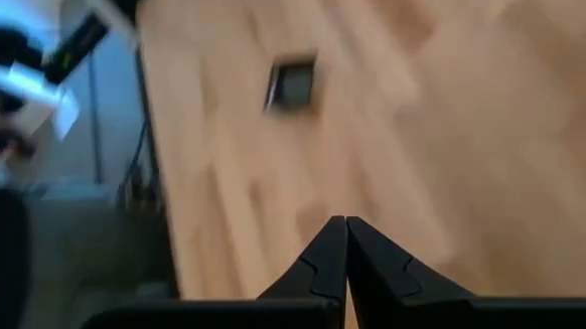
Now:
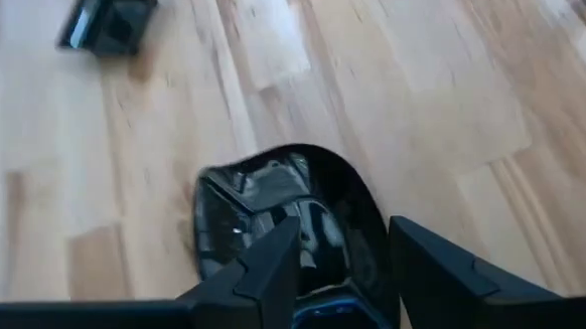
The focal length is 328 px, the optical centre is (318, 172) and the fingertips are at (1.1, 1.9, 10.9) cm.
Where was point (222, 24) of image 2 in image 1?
[358, 71]
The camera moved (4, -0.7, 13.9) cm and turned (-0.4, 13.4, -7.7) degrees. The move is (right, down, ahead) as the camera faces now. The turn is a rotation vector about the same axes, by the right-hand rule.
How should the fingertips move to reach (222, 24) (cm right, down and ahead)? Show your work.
Match in image 1: (358, 71)
Lens distortion: small
With the camera's turn undone = (358, 71) rotated by (0.4, -13.4, 7.7) degrees = (295, 70)
Disparity in x = 295 - 222 = 73 px
Pixels from centre = 295 - 318 = -23 px
Depth = (focal length · move right - pixels from centre · move ahead) / disparity = (328 · 4 - (-23) · 13.9) / 73 = (1312 - (-319.7)) / 73 = 1631.7 / 73 = 22.4 cm
Right of the camera = (x - centre x) · depth / focal length = (222 - 318) · 22.4 / 328 = -6.6 cm
Down from the camera = (y - centre y) · depth / focal length = (24 - 172) · 22.4 / 328 = -10.1 cm
From the fingertips = (right, down, depth) - fingertips = (-6.6, -10.1, 22.4) - (1.1, 1.9, 10.9) = (-7.7, -12.0, 11.5) cm
Is that point where the fingertips would close? no
